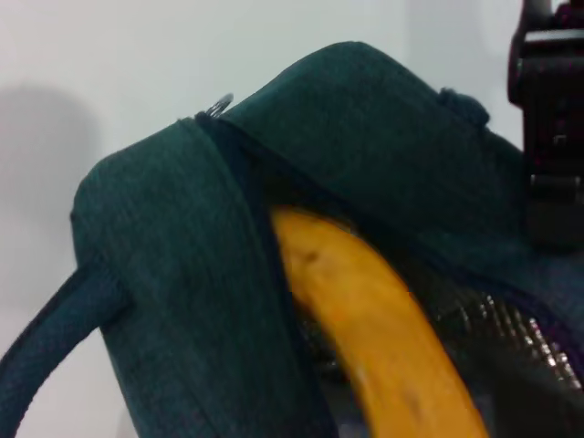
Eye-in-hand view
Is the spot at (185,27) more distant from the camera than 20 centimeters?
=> Yes
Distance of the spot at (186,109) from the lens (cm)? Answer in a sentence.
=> The depth is 35.3 centimeters.
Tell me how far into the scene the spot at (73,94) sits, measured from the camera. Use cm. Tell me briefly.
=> 35.2 centimeters or so.
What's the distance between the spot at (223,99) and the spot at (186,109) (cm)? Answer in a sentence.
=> My estimate is 2.4 centimeters.
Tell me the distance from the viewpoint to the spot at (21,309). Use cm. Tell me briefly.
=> 31.4 centimeters, roughly.
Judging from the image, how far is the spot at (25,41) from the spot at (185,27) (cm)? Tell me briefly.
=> Around 10.2 centimeters, point to point.
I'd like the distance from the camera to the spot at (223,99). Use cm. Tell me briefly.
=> 35.2 centimeters, roughly.
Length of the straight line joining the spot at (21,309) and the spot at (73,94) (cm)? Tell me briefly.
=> Just about 13.6 centimeters.
